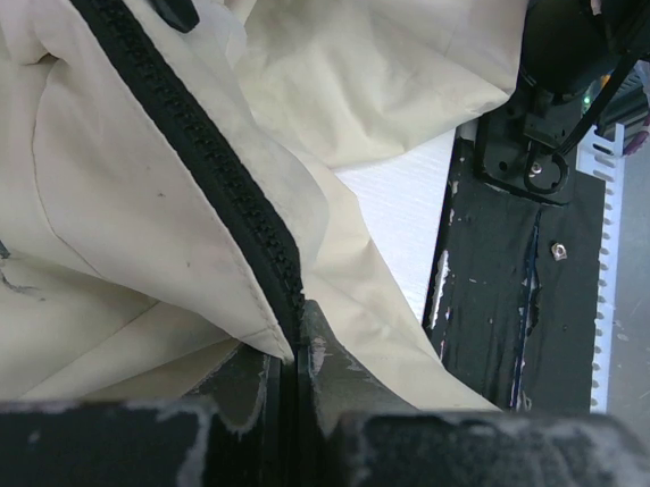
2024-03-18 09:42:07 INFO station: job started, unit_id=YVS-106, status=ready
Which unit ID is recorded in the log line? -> The unit ID is YVS-106.
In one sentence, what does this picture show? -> A dark two-jawed gripper is at a piece of cream fabric with a black zipper, with a white surface and some black equipment to the right.
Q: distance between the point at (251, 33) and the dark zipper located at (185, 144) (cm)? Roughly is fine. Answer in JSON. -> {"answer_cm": 18}
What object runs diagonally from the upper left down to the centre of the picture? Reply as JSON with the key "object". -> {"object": "zipper"}
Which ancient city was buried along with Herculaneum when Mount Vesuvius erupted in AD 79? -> Pompeii
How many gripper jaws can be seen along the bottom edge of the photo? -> There are two gripper jaws.
